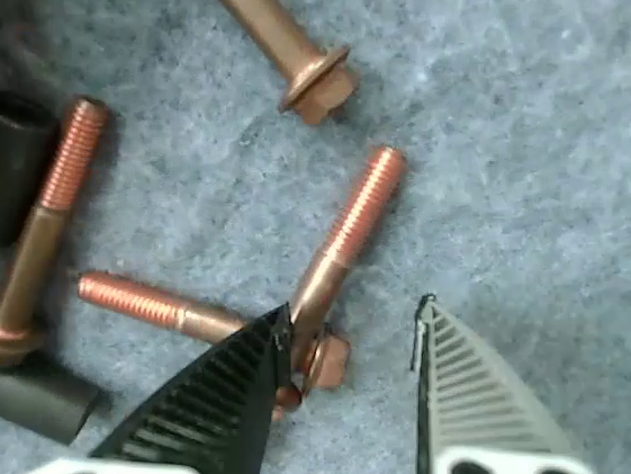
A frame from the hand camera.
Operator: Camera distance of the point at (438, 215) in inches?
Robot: I'd say 5.2 inches.
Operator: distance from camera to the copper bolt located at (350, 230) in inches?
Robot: Its depth is about 4.9 inches.
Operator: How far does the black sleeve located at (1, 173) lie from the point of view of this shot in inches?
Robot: 4.7 inches, roughly.
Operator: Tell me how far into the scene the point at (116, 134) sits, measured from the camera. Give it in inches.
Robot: About 5.1 inches.
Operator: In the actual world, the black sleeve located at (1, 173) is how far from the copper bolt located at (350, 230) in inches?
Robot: About 3.2 inches apart.
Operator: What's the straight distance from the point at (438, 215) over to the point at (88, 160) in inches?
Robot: 3.5 inches
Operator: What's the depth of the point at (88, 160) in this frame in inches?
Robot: About 5.0 inches.
